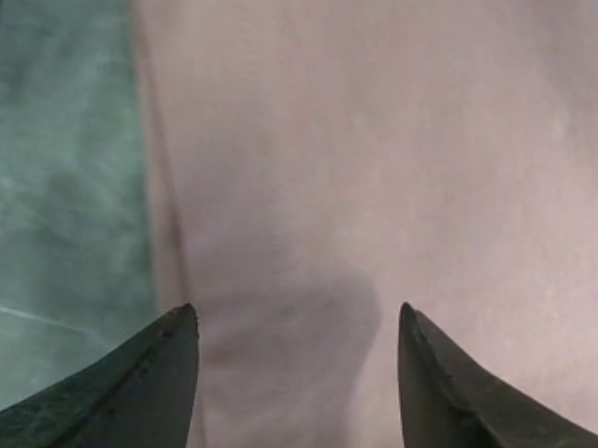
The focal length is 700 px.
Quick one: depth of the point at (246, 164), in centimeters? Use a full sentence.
From the lens, the point at (246, 164) is about 15.0 centimeters away.
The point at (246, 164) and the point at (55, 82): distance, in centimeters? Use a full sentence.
From the point at (246, 164) to the point at (55, 82) it is 4.1 centimeters.
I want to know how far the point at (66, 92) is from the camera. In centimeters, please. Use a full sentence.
Measured from the camera, the point at (66, 92) is 13.9 centimeters away.
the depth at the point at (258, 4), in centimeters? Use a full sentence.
In this image, the depth of the point at (258, 4) is roughly 14.0 centimeters.
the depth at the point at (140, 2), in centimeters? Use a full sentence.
Relative to the camera, the point at (140, 2) sits at a depth of 13.6 centimeters.
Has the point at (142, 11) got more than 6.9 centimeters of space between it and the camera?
Yes
